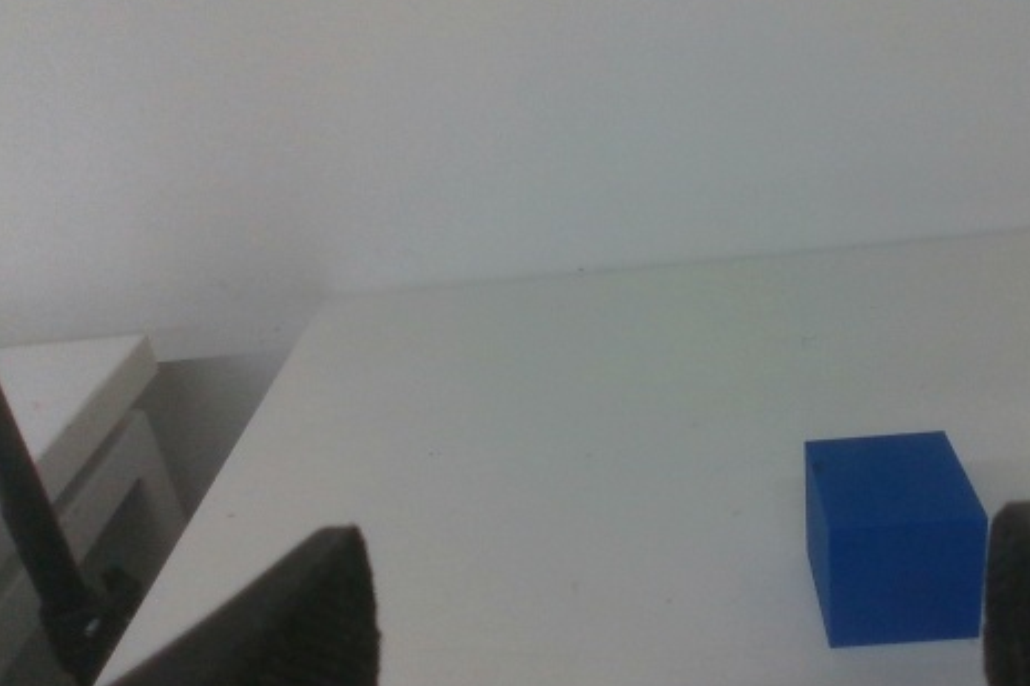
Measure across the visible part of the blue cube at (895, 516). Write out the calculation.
Actual size: about 7.1 cm
Edges: (890, 437), (904, 643)
Apparent size = sqrt((904 - 890)^2 + (643 - 437)^2) = 206 px
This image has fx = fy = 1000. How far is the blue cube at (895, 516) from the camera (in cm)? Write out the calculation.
Distance from the camera = focal length * actual size / apparent size = 1000 * 7.1 / 206 = 34.5 cm
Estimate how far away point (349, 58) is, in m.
0.590
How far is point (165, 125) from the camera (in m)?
0.605
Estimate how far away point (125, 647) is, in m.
0.389
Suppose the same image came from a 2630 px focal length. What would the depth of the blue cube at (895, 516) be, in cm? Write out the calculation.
Distance from the camera = focal length * actual size / apparent size = 2630 * 7.1 / 206 = 90.6 cm
